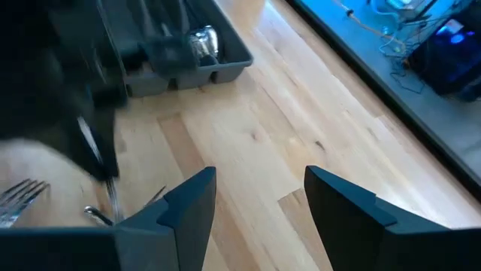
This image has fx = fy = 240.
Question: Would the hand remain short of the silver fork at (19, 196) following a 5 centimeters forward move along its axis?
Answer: Yep.

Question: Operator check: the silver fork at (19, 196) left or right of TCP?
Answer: Left.

